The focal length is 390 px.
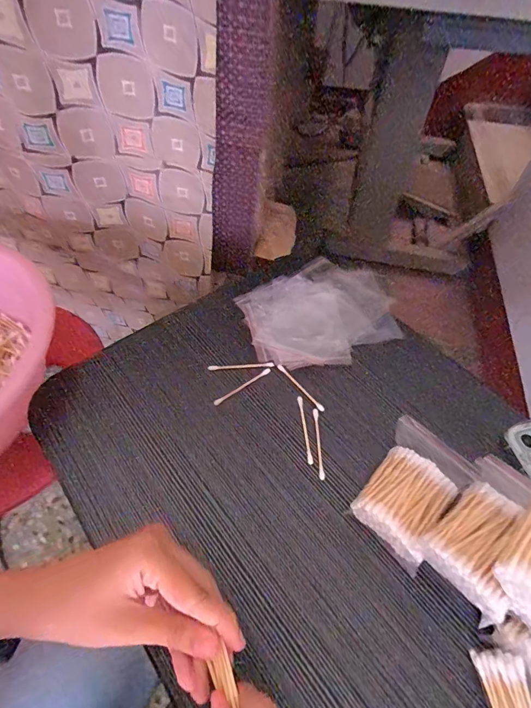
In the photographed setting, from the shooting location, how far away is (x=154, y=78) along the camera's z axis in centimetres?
43.6

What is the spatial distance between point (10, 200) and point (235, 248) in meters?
0.330

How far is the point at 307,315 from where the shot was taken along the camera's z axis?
1.549ft

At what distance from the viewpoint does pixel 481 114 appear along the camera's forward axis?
1459mm

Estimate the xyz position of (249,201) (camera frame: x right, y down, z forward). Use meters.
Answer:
(-0.022, -0.217, 0.556)

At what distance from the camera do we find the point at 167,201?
0.535 m

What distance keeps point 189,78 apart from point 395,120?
494 millimetres

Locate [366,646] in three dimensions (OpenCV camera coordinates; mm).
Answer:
(83, 240, 320)

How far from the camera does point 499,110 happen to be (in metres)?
1.450

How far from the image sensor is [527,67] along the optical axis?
1340 mm

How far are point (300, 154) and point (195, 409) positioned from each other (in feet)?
1.376

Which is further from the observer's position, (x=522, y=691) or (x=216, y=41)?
(x=216, y=41)

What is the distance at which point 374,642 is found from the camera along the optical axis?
12.57 inches

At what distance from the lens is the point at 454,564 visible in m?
0.262

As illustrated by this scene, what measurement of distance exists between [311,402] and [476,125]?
1616mm

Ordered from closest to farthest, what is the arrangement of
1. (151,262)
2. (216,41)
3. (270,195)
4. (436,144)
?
(216,41)
(270,195)
(151,262)
(436,144)

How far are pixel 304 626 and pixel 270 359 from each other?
9.75 inches

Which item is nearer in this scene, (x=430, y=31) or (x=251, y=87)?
(x=251, y=87)

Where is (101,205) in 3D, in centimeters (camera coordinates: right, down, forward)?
(-23.0, -20.8, 54.6)

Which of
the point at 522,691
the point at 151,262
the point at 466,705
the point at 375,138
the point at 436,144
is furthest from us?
the point at 436,144

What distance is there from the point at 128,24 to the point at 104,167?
0.515 ft

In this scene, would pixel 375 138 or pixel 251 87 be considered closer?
pixel 251 87

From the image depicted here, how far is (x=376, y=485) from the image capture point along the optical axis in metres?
0.324
